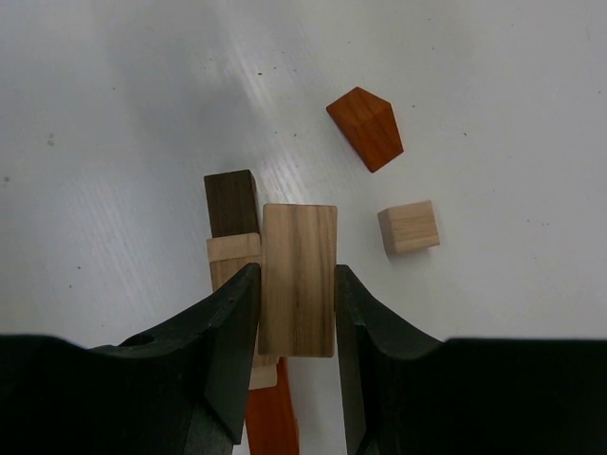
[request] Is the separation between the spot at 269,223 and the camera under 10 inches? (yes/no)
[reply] Yes.
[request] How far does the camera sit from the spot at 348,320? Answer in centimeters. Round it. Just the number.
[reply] 9
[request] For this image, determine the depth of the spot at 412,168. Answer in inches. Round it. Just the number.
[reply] 11
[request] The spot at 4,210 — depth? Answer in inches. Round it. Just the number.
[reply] 10
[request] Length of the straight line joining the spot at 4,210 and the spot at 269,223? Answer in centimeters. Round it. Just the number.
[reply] 22
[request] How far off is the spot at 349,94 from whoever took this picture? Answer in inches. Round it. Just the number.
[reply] 11
